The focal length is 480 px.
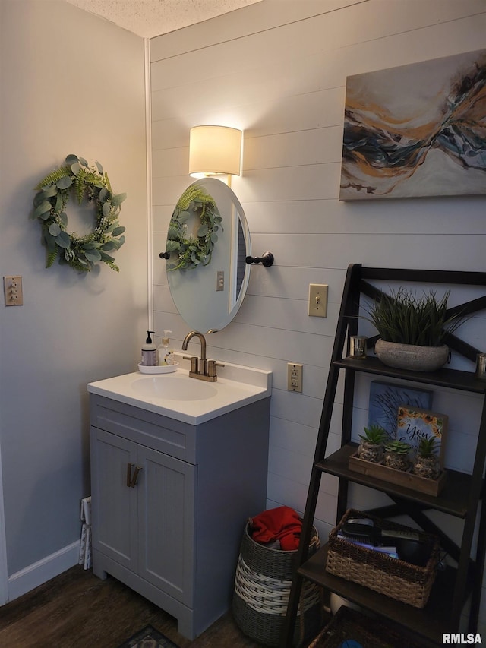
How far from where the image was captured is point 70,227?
2049 millimetres

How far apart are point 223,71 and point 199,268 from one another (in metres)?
0.84

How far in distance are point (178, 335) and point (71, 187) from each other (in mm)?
829

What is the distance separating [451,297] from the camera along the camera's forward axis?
1.58 m

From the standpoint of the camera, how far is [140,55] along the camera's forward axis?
2.28 m

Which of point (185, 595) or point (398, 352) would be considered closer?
point (398, 352)

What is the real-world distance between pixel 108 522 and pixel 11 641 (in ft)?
1.66

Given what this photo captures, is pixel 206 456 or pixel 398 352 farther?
pixel 206 456

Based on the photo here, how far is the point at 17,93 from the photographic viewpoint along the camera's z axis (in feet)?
6.00

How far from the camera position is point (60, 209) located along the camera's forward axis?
1.95 metres

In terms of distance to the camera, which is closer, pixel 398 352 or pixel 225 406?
pixel 398 352

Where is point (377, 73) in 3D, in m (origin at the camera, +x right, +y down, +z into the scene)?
(0.45, -0.84, 1.62)

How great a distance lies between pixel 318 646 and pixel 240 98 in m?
2.05

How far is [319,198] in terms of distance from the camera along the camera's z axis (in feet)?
6.03

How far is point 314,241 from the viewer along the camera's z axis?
1870mm

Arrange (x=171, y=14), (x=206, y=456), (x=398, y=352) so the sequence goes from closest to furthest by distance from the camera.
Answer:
1. (x=398, y=352)
2. (x=206, y=456)
3. (x=171, y=14)

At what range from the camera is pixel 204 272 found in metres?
2.19

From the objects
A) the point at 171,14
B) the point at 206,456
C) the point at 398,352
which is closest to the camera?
the point at 398,352

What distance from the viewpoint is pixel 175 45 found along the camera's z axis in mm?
2199

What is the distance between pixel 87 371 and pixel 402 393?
4.51 feet

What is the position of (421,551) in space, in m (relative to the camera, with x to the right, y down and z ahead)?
(0.56, 0.71, 1.51)

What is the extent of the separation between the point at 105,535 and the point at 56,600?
298mm

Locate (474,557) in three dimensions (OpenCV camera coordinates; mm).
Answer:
(759, 765, 1579)
